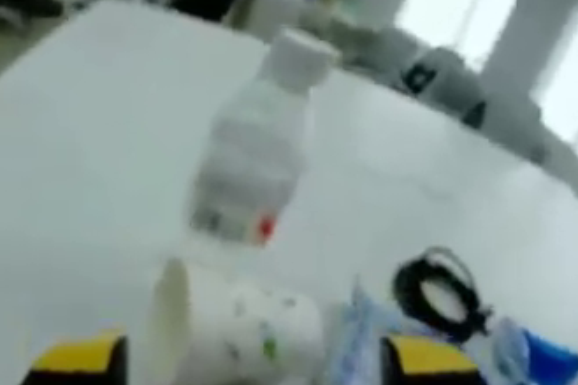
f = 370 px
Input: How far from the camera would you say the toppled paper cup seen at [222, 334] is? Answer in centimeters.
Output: approximately 16.3 centimeters
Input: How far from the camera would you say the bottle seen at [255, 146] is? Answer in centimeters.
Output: approximately 18.0 centimeters
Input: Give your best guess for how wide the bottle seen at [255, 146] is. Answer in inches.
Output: approximately 1.8 inches
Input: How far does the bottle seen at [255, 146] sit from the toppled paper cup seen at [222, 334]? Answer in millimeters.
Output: approximately 91 millimeters
